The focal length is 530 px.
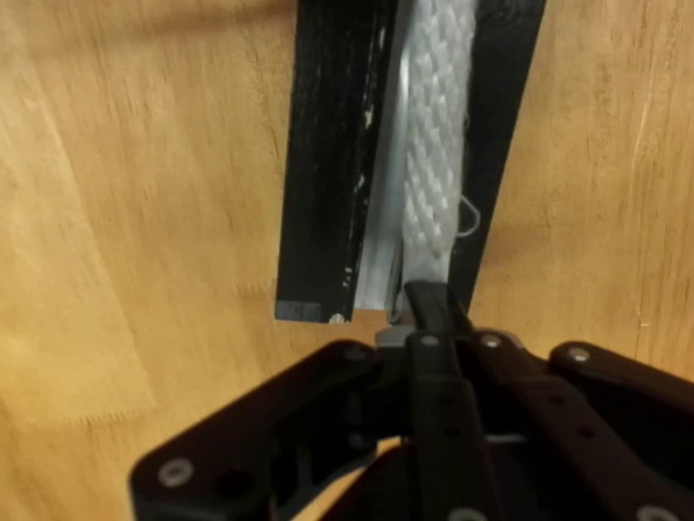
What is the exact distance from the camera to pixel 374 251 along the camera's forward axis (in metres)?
0.175

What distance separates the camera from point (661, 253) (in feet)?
0.790

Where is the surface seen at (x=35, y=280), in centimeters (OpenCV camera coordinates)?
(-14.3, 0.9, 24.0)

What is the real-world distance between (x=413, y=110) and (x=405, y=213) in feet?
0.098

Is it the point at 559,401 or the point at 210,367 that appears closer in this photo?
the point at 559,401

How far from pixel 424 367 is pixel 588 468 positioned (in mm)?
42

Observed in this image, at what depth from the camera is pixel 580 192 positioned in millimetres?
228

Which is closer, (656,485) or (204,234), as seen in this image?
(656,485)

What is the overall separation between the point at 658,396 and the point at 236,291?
17.9cm

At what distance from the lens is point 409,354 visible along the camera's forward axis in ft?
0.398

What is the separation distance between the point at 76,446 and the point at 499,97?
0.891 feet

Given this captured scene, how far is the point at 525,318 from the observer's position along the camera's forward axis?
0.253 m

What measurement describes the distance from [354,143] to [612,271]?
0.496 feet

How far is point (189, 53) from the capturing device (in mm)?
202

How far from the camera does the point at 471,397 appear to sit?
99 millimetres

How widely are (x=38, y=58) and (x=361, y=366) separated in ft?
0.588

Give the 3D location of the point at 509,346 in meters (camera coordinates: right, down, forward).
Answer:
(0.038, 0.020, 0.126)

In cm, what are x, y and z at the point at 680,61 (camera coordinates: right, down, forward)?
(12.7, -7.6, 20.6)

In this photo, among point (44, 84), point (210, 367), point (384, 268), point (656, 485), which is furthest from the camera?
point (210, 367)

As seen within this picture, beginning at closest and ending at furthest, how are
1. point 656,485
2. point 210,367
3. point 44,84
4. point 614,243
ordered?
1. point 656,485
2. point 44,84
3. point 614,243
4. point 210,367

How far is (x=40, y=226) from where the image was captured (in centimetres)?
23.0

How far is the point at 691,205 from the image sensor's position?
0.231m

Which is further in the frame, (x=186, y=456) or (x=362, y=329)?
(x=362, y=329)
